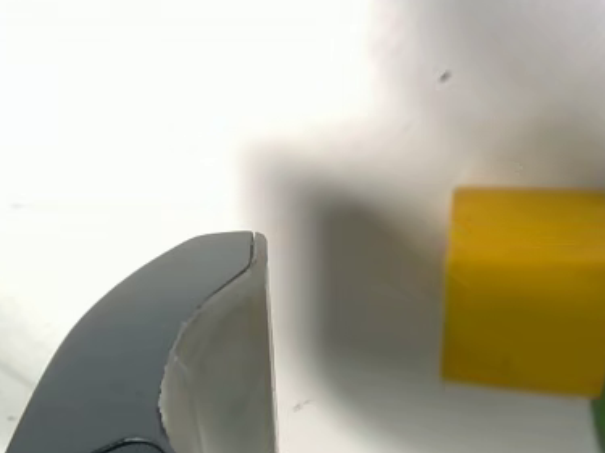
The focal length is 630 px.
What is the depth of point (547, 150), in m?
0.167
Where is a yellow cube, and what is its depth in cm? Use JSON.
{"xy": [539, 271], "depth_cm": 14.6}
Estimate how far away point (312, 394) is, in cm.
24.0
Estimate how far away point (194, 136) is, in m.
0.193
